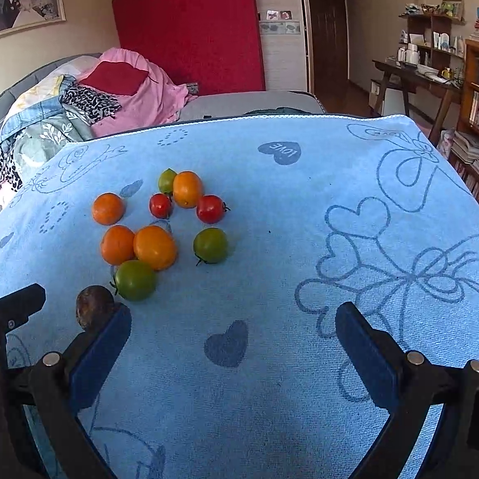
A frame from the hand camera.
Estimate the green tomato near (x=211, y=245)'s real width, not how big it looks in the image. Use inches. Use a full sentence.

From the image, the width of the green tomato near (x=211, y=245) is estimated at 1.2 inches.

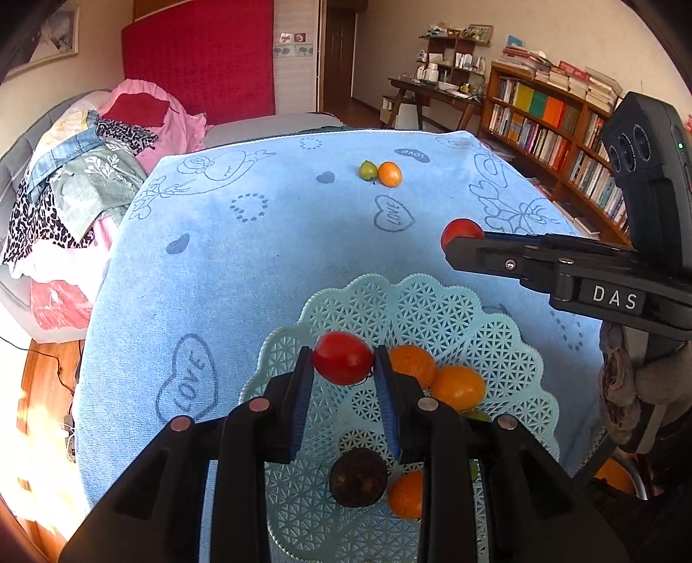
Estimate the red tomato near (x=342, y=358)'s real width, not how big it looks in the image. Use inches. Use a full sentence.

From the image, the width of the red tomato near (x=342, y=358) is estimated at 1.1 inches.

